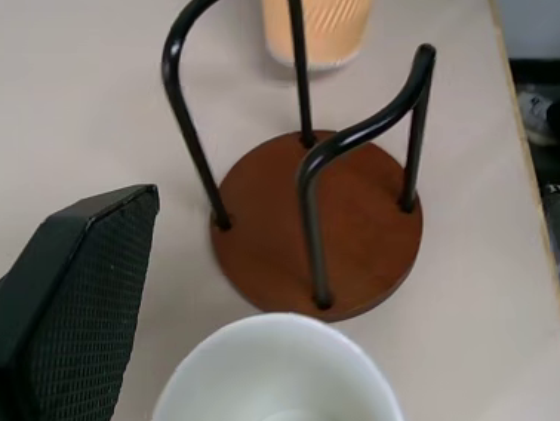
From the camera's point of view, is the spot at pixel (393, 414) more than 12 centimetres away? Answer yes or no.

Yes

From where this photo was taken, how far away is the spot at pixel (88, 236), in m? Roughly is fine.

About 0.08 metres

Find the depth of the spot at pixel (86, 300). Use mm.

About 75 millimetres

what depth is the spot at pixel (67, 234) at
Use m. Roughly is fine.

About 0.08 metres

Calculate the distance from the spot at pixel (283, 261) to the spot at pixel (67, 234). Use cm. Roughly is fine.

About 20 centimetres

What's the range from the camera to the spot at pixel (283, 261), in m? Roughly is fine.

About 0.28 metres

